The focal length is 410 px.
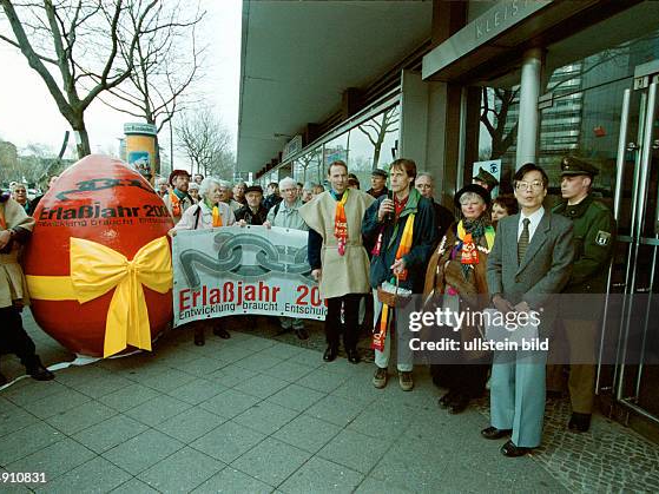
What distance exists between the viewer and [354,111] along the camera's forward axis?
33.9ft

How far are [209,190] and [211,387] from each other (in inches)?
89.7

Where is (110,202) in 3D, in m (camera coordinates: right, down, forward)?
(-2.07, -0.42, 3.91)

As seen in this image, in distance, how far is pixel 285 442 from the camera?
114 inches

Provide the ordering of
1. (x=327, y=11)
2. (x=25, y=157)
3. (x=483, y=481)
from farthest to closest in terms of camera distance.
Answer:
(x=25, y=157) > (x=327, y=11) > (x=483, y=481)

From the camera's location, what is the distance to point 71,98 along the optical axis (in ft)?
31.4

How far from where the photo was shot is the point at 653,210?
3155 millimetres

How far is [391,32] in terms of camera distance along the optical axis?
676cm

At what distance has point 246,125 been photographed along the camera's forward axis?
58.0ft

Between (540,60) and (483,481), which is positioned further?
(540,60)

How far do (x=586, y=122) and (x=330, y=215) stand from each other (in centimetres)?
257

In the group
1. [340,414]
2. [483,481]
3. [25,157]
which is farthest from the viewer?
[25,157]

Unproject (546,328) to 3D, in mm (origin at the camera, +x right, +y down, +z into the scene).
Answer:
(1439, 540, 2742)

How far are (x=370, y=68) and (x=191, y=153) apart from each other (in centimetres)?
2880

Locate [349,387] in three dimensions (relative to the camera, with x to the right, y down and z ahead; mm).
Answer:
(182, 1275, 3758)

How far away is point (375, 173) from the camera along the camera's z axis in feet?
18.9

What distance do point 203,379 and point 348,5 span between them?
5.17 metres

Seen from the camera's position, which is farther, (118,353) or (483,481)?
(118,353)

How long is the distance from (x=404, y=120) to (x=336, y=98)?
5.99 metres

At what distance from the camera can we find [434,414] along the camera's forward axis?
3.31 metres

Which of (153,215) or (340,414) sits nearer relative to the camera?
(340,414)

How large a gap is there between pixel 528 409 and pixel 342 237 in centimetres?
215

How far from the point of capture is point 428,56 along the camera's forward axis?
5404 mm
